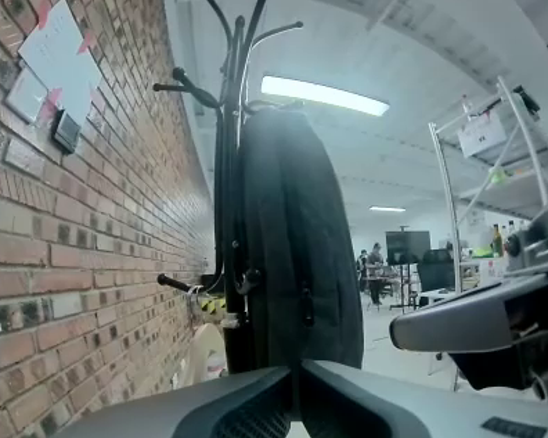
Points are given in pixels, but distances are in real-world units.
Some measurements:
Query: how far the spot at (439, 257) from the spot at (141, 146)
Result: 118.9 inches
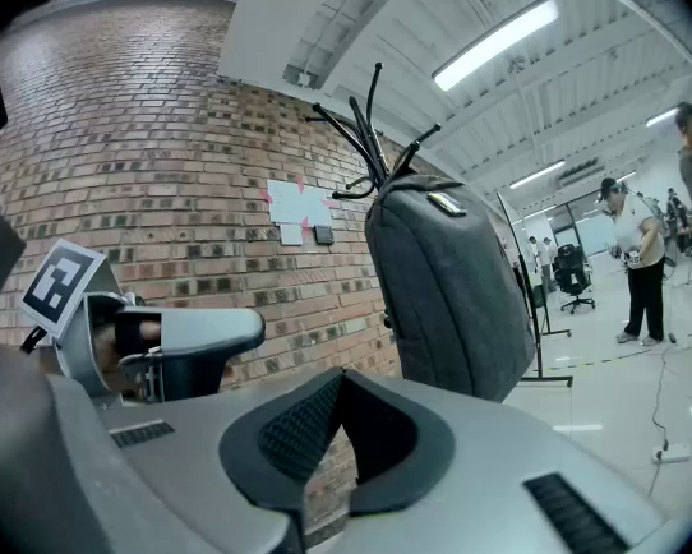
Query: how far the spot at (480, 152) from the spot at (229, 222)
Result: 128.4 inches
